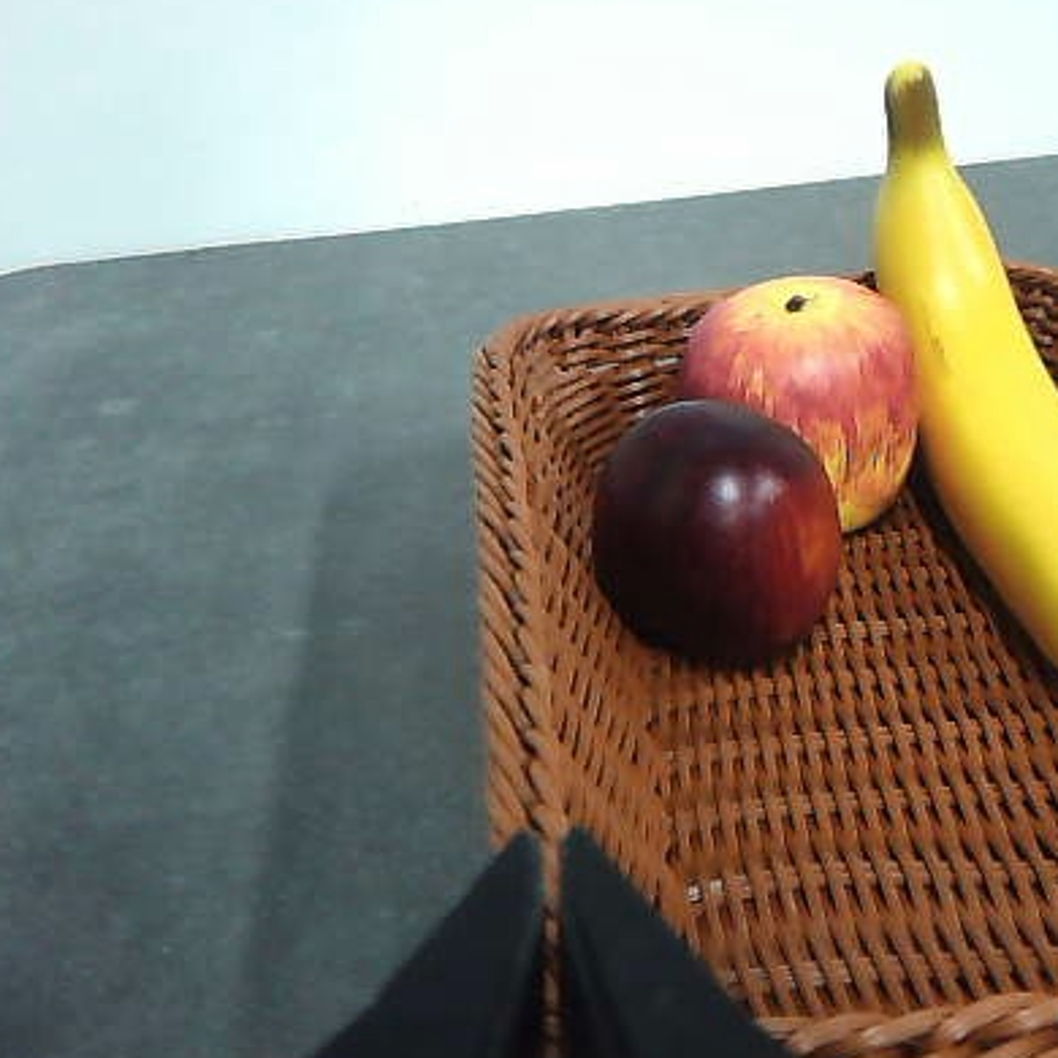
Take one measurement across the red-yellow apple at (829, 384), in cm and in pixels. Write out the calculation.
Physical span ~ 7.1 cm
Opposite edges: (727, 295), (913, 456)
Span in the image = sqrt((913 - 727)**2 + (456 - 295)**2) = 246 px
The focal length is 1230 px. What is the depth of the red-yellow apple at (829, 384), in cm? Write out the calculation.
Depth = focal length * physical span / span in the image = 1230 * 7.1 / 246 = 35.5 cm
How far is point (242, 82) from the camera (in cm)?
66.0
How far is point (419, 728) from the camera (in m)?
0.329
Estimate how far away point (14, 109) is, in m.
0.655
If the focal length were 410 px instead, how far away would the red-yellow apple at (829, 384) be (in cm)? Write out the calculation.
Depth = focal length * physical span / span in the image = 410 * 7.1 / 246 = 11.8 cm
